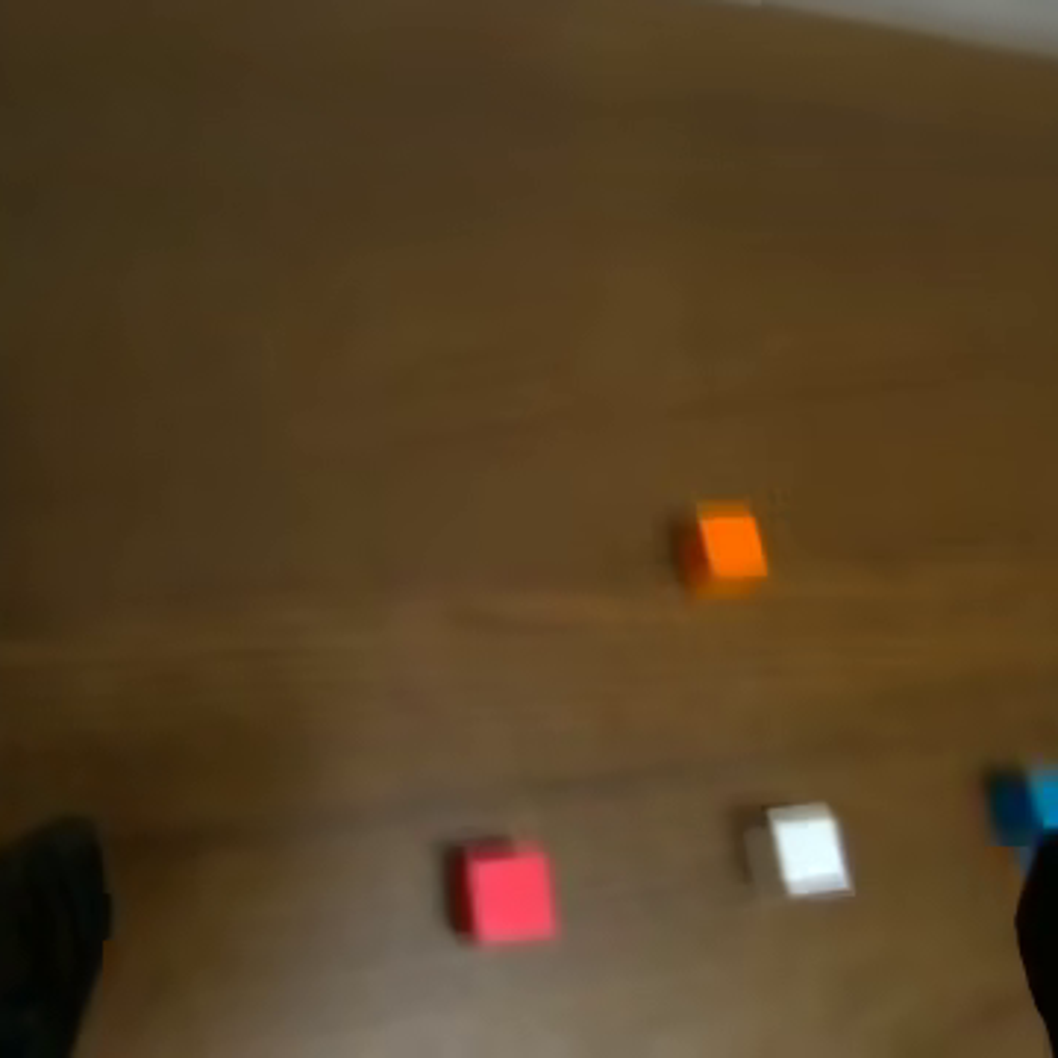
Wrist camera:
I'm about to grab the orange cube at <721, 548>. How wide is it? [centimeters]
3.4 cm
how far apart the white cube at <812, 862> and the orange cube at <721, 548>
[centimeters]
12.4 cm
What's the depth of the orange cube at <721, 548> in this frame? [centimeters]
38.7 cm
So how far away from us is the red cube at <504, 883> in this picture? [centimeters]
31.0 cm
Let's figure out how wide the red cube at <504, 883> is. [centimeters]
3.0 cm
